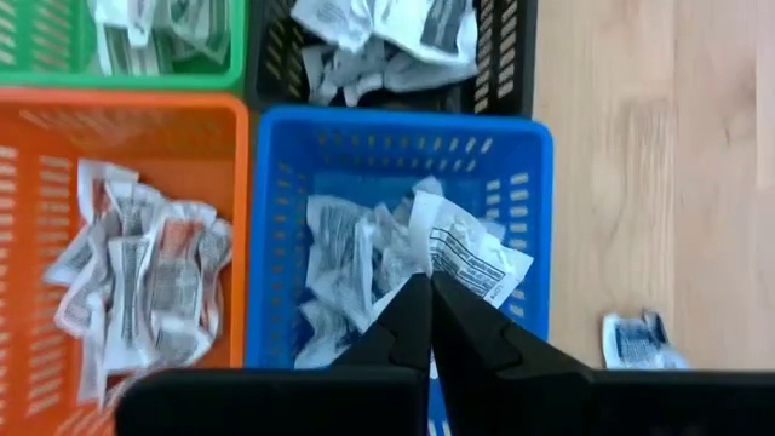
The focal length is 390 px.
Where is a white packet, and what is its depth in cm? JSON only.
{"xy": [455, 248], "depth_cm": 17.0}
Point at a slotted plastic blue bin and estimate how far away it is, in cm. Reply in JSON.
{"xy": [354, 155], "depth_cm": 18.2}
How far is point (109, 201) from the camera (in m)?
0.18
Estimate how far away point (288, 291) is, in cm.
17.4
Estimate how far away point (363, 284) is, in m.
0.18
